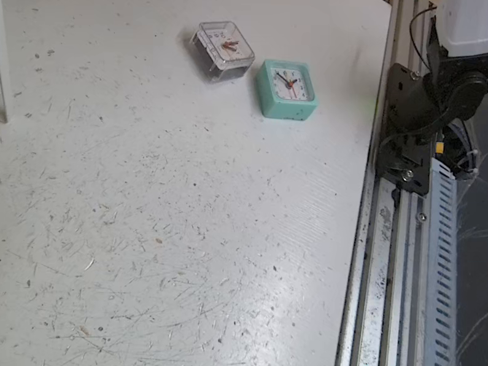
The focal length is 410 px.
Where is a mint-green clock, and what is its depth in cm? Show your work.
Position in the image: (287, 96)
Edges: (256, 87), (314, 92)
Size in the image = √((314 - 256)² + (92 - 87)²) = 58 px
Physical size ≈ 6.9 cm
Distance = focal length × physical size / size in the image = 410 × 6.9 / 58 = 48.8 cm
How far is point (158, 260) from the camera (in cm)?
36.1
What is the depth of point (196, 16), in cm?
51.1
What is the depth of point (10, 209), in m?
0.34
